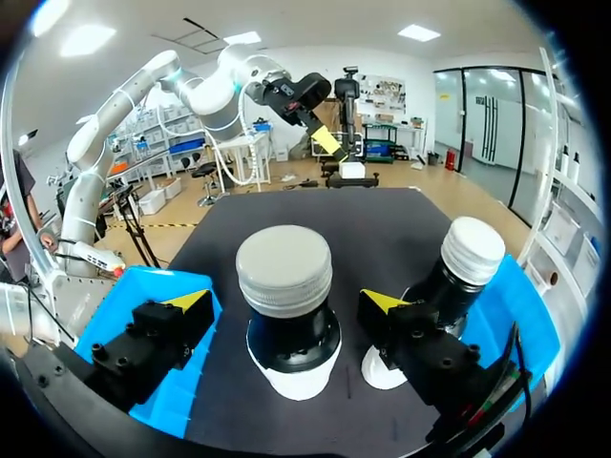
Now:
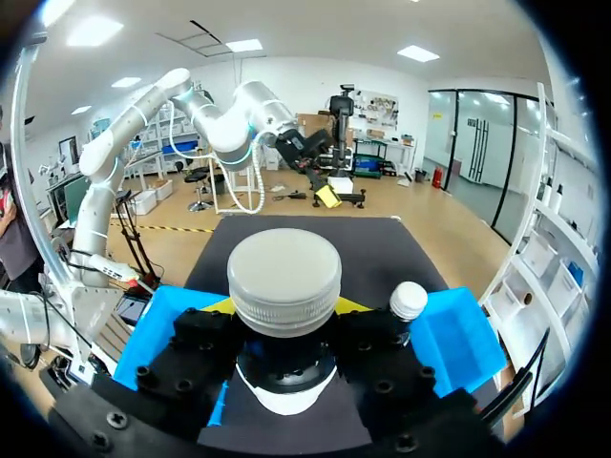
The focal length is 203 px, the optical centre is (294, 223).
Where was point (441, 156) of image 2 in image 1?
[452, 137]
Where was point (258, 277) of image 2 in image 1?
moved
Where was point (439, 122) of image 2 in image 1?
[447, 103]
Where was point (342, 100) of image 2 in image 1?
[346, 83]
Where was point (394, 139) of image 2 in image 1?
[404, 123]
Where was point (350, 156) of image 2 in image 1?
[361, 142]
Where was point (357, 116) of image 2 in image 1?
[364, 101]
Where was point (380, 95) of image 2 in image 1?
[385, 79]
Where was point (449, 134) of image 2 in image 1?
[458, 113]
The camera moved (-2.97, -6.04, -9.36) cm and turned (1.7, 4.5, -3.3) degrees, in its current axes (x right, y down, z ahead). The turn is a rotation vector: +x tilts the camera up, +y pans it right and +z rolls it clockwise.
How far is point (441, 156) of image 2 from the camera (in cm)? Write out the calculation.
Match in image 1: (452, 137)
Lens distortion: too large to triangulate
Estimated depth ≈ 362.2 cm
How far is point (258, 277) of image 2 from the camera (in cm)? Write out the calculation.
Match in image 1: it moved, so can't triangulate
Estimated depth ≈ 7.3 cm
